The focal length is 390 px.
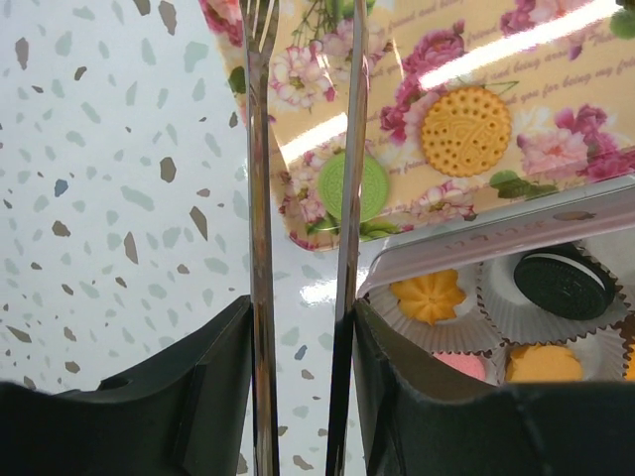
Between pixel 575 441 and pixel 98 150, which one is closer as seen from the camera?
pixel 575 441

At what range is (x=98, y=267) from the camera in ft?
1.088

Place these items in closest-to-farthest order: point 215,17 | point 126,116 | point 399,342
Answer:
1. point 399,342
2. point 215,17
3. point 126,116

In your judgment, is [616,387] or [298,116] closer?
[616,387]

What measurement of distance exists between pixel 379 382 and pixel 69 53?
326mm

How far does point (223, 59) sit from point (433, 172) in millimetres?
144

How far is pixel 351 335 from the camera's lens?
12.8 centimetres

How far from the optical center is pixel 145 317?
0.334 meters

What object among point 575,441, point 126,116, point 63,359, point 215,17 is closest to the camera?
point 575,441

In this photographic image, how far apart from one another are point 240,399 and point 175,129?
219 mm

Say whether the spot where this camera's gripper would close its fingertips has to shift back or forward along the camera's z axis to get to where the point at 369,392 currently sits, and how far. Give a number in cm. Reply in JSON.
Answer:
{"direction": "back", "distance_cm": 5.8}

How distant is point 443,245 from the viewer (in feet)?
0.696

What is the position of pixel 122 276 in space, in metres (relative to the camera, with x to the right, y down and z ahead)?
(-0.171, 0.030, 0.327)

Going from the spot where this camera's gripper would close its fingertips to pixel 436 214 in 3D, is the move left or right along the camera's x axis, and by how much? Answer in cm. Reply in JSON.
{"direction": "right", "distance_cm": 7.5}

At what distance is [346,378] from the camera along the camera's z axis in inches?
4.85

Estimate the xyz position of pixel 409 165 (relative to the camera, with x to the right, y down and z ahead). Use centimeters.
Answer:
(5.1, -4.6, 23.3)

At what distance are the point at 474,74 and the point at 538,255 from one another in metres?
0.102

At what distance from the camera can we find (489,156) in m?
0.209

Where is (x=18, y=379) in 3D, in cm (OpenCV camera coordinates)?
(-32.9, 14.9, 41.2)

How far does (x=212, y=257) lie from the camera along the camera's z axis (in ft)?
0.969

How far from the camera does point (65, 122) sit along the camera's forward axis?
0.297m

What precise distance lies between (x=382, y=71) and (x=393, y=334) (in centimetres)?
17.0

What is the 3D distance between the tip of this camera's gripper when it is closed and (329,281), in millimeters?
126

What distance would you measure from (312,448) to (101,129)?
0.306 metres

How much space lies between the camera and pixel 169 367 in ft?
0.265

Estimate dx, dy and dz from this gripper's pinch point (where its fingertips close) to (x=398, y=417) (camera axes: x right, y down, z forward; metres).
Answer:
(0.020, 0.004, -0.086)

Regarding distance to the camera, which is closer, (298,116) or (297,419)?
(298,116)
